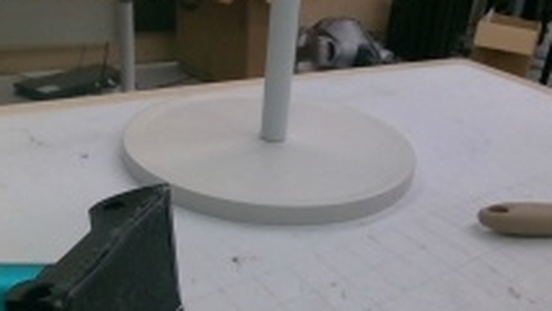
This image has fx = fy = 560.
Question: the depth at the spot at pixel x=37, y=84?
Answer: Roughly 88.7 in.

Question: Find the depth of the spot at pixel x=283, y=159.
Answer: Roughly 15.1 in.

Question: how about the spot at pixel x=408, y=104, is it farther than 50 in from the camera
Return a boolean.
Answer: False

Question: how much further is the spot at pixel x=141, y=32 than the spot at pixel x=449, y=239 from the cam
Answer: Roughly 90.1 in.

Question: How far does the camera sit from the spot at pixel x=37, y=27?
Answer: Roughly 78.1 in.

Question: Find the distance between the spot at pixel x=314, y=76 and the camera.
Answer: Roughly 24.1 in.

